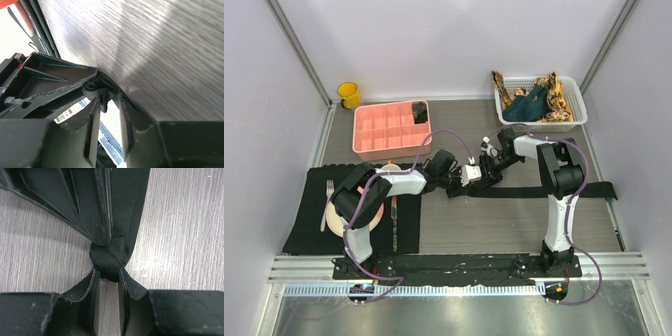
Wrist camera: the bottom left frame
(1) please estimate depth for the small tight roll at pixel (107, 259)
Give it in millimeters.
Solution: That's 141 millimeters.
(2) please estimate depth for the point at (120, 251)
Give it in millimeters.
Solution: That's 144 millimeters.
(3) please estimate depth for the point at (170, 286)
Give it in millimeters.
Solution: That's 153 millimeters.
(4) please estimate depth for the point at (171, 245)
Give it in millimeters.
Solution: That's 154 millimeters.
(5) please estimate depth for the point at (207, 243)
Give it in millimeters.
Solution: That's 153 millimeters.
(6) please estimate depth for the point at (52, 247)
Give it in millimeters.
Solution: That's 156 millimeters.
